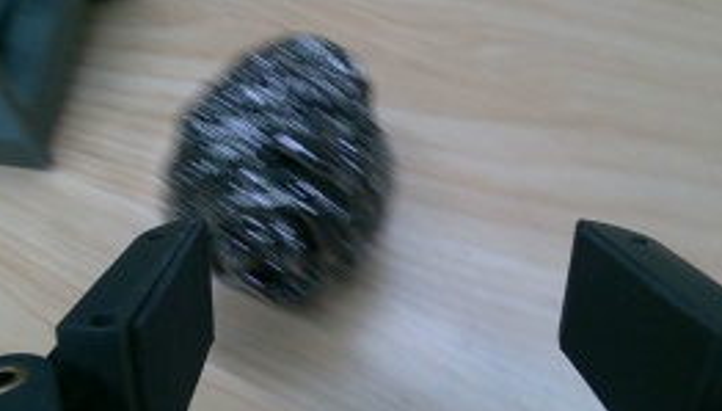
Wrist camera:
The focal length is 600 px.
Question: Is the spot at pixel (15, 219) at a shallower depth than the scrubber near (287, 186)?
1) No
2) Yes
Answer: 1

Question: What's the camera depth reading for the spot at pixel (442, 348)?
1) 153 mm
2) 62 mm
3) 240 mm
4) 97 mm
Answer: 1

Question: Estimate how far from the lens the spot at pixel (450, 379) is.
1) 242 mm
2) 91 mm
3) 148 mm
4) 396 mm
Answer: 3

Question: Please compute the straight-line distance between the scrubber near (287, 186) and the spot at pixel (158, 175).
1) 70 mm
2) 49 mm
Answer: 1

